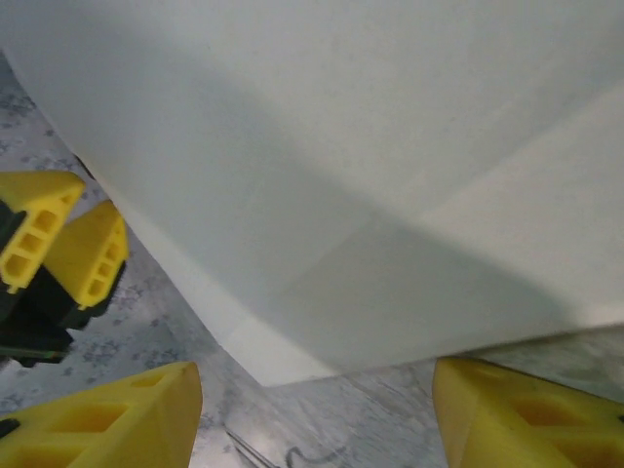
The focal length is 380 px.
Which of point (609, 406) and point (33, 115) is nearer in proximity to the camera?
point (609, 406)

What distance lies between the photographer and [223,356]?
1.103 ft

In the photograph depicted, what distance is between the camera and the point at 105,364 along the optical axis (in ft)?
1.83

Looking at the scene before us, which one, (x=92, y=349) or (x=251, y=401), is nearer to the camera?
(x=251, y=401)

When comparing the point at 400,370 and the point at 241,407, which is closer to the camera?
the point at 400,370

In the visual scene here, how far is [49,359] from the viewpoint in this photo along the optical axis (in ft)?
0.73

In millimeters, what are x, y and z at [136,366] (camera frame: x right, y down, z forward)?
(-269, 200, 573)

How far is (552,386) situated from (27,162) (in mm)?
719

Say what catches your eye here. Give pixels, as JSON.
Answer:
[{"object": "blank", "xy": [370, 146]}]

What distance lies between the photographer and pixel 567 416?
6.7 cm

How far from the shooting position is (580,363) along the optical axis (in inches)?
2.69

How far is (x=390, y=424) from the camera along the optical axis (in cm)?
14.0

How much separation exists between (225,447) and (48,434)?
627mm

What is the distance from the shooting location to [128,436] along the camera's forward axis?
61 millimetres

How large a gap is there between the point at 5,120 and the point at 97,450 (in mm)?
720

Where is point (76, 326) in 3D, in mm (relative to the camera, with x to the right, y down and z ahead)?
(-143, 56, 228)

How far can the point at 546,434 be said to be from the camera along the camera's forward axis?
5.9 centimetres

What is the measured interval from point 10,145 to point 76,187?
20.69 inches
